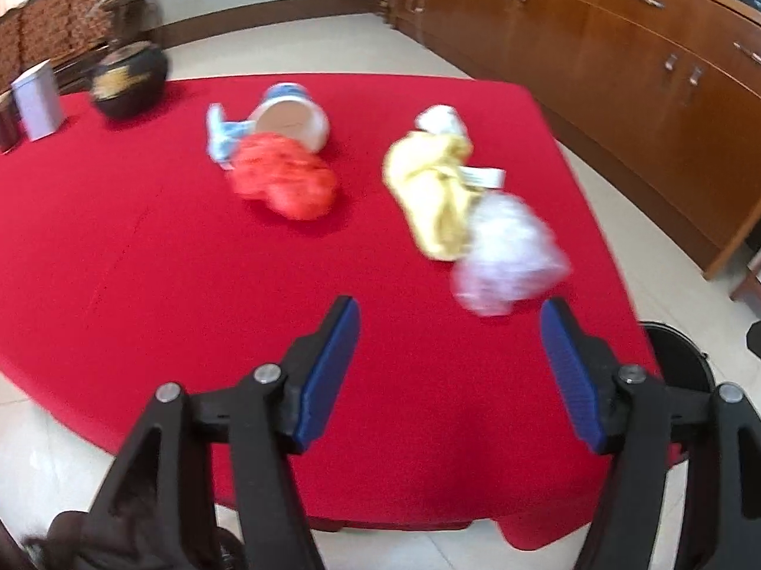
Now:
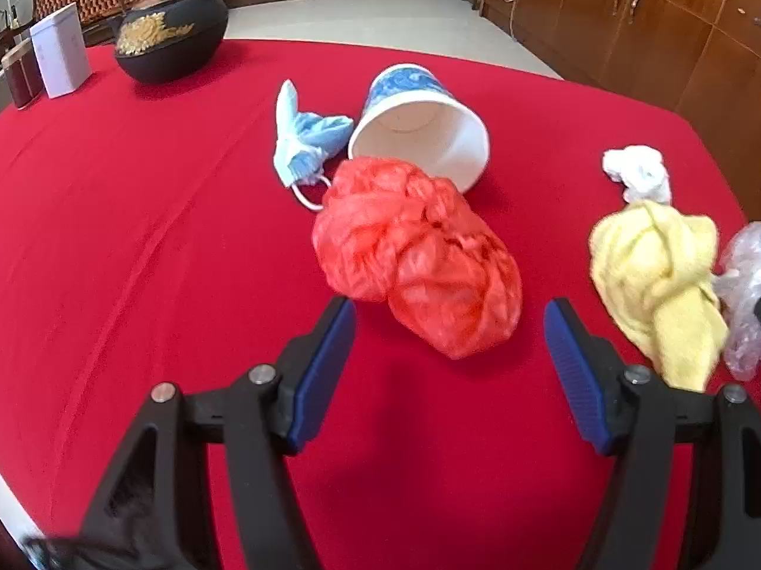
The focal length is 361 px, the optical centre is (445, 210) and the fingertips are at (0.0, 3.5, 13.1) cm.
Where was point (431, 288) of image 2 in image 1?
[279, 184]
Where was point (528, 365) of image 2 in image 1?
[345, 231]
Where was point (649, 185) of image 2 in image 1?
[441, 128]
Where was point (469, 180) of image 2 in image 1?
[319, 143]
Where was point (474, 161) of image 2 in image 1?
[319, 133]
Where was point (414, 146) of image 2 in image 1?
[291, 132]
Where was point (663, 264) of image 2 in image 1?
[409, 160]
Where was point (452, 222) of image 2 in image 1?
[292, 155]
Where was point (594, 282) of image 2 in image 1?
[386, 184]
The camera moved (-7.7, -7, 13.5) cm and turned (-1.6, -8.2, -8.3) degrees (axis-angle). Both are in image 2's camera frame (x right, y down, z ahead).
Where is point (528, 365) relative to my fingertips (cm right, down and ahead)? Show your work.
Match in image 1: (345, 231)
Lens distortion: too large to triangulate
Depth ≈ 14.9 cm
Right of the camera ≈ 3.8 cm
Down from the camera ≈ 7.0 cm
Offset = (right, down, depth) − fingertips = (3.8, 7.0, 14.9) − (0.0, 3.5, 13.1) = (3.8, 3.5, 1.8) cm
Would the fingertips close on that exact spot? no
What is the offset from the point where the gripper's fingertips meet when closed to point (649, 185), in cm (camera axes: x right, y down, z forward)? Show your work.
Match in image 1: (441, 128)
Lens distortion: too large to triangulate
Depth ≈ 21.7 cm
Right of the camera ≈ 13.9 cm
Down from the camera ≈ -1.7 cm
Offset = (right, down, depth) − fingertips = (13.9, -1.7, 21.7) − (0.0, 3.5, 13.1) = (13.9, -5.2, 8.6) cm
Would the fingertips close on that exact spot? no
